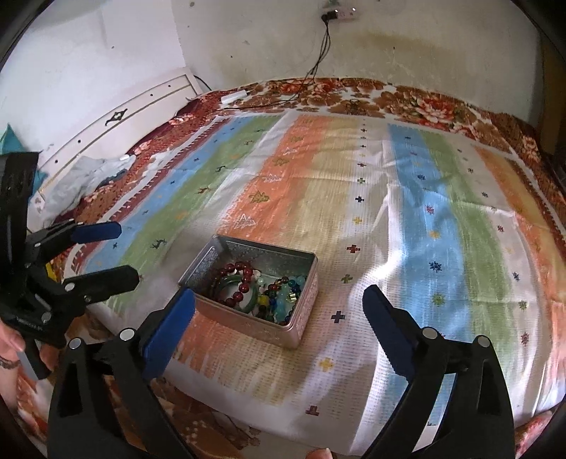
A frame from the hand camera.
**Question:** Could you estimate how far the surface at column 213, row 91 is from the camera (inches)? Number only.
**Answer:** 41.4

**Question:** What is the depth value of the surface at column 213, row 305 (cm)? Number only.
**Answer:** 20.4

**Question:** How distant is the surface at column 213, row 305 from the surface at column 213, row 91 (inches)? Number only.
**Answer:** 50.7

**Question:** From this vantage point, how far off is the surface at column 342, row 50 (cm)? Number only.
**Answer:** 73.7

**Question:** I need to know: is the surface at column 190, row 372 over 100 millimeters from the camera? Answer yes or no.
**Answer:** Yes

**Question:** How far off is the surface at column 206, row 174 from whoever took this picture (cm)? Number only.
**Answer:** 51.8

